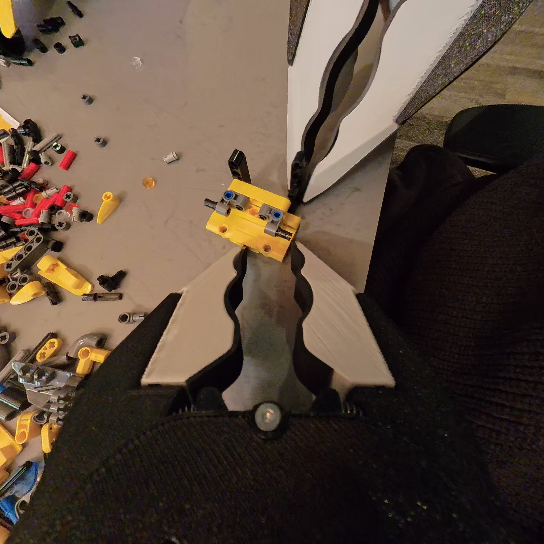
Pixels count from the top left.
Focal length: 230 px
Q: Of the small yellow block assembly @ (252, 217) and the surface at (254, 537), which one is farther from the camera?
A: The small yellow block assembly @ (252, 217).
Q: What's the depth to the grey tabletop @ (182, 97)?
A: 186 mm.
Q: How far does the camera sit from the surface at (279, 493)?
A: 41 mm.
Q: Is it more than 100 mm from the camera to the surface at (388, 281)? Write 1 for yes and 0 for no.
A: 1
